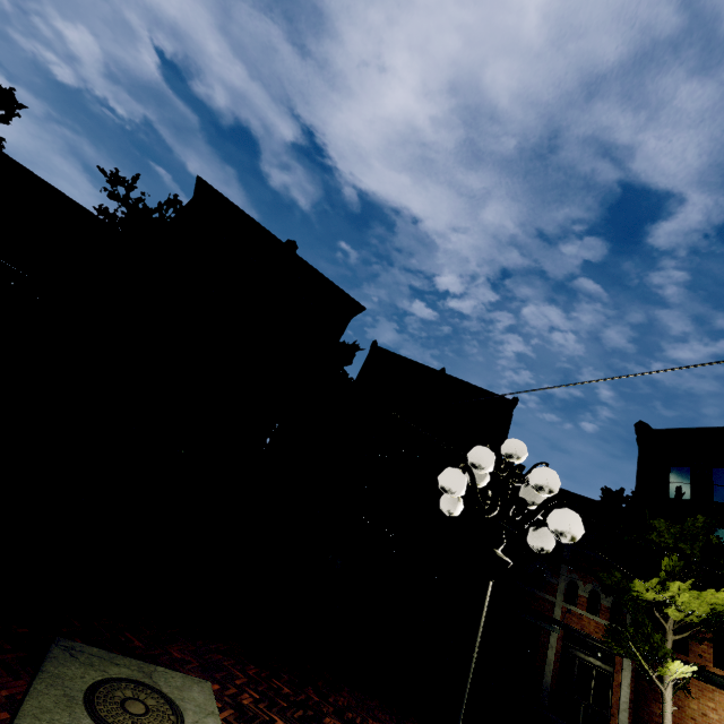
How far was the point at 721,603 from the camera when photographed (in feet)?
44.5

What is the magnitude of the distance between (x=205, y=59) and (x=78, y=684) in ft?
353

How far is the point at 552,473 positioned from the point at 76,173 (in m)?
102

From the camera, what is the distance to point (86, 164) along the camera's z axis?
247 ft

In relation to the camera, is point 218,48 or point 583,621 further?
point 218,48

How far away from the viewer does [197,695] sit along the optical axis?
4.56 m

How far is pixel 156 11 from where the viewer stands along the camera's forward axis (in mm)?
74125

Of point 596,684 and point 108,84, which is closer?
point 596,684

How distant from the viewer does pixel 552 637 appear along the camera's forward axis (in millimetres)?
17375

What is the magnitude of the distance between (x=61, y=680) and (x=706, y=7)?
13135 cm

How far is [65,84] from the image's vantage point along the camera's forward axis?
71.3 meters

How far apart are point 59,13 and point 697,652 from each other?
119046 mm

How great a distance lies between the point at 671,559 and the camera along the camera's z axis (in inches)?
570

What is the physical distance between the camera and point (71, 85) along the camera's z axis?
235 ft

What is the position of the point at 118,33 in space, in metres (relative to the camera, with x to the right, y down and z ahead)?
(-49.08, -66.16, 72.88)

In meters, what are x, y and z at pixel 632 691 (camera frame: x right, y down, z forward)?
(12.06, 14.67, 16.11)

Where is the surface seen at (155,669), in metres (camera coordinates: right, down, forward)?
(-2.66, 3.96, 4.67)

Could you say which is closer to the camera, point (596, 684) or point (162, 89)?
point (596, 684)

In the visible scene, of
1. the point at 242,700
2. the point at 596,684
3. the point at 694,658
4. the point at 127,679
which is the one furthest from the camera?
the point at 596,684

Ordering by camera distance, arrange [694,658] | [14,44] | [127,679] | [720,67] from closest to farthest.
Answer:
[127,679] → [694,658] → [14,44] → [720,67]

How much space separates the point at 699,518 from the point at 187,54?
109339mm

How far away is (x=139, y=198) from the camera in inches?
494

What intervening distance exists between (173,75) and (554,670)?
110023 mm
